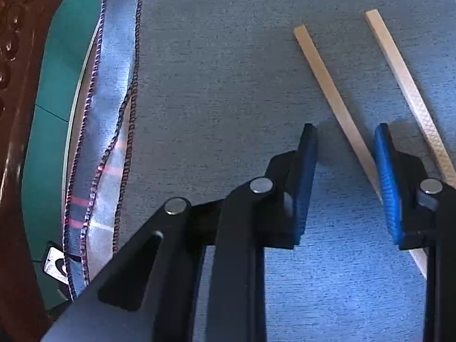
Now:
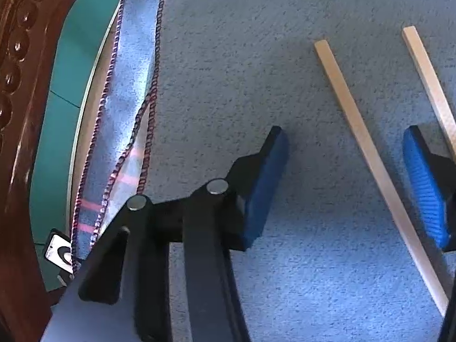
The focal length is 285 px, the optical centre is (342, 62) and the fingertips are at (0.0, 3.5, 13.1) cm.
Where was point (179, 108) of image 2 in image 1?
[157, 99]
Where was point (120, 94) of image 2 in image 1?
[104, 93]
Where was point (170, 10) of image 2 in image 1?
[147, 9]
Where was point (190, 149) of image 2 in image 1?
[168, 137]
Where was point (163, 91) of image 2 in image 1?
[143, 84]
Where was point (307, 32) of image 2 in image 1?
[275, 22]
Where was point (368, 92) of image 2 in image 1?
[335, 73]
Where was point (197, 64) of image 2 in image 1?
[173, 58]
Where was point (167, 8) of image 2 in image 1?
[145, 7]
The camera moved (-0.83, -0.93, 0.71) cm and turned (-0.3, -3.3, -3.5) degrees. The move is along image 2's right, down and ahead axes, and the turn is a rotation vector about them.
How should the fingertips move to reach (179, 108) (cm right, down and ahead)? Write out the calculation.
In image 1: (157, 99)
Lens distortion: too large to triangulate
Estimated depth: about 11.8 cm
Right of the camera: about -7.8 cm
Down from the camera: about 2.2 cm
Offset = (right, down, depth) - fingertips = (-7.8, 2.2, 11.8) - (0.0, 3.5, 13.1) = (-7.8, -1.3, -1.3) cm
If I closed now, would that point be between the fingertips? no
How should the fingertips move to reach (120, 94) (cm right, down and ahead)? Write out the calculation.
In image 1: (104, 93)
Lens distortion: too large to triangulate
Estimated depth: about 12.6 cm
Right of the camera: about -12.8 cm
Down from the camera: about 1.8 cm
Offset = (right, down, depth) - fingertips = (-12.8, 1.8, 12.6) - (0.0, 3.5, 13.1) = (-12.8, -1.7, -0.5) cm
If I closed now, would that point be between the fingertips? no
